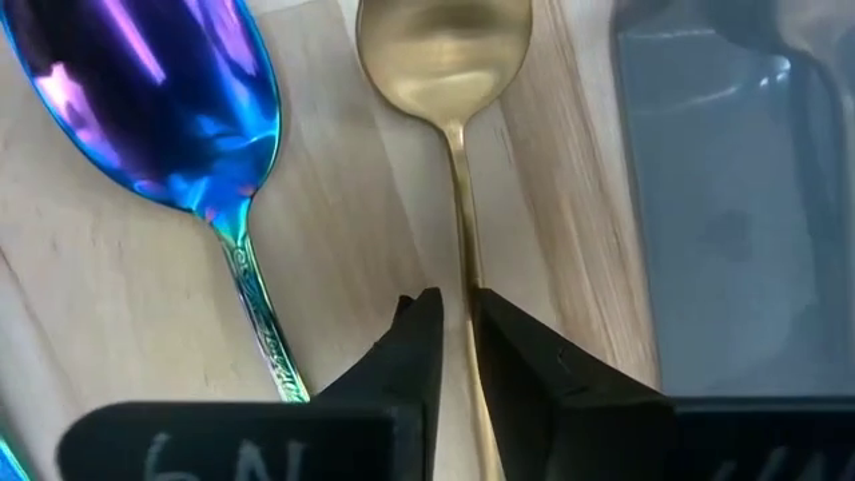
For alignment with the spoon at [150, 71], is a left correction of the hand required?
Yes

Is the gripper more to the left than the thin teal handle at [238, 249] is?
No

